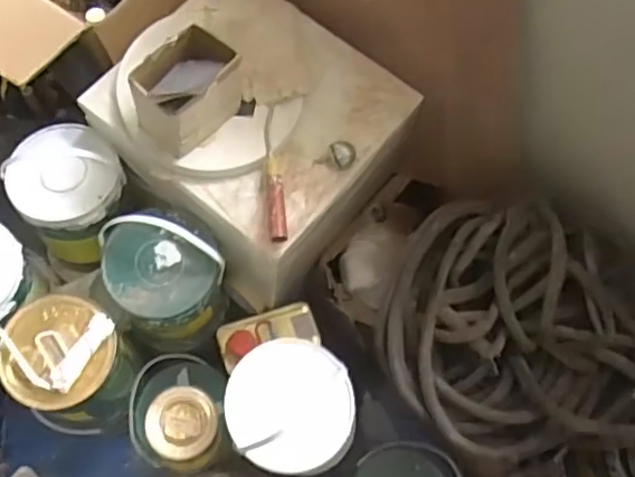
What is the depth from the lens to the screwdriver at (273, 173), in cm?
94.6
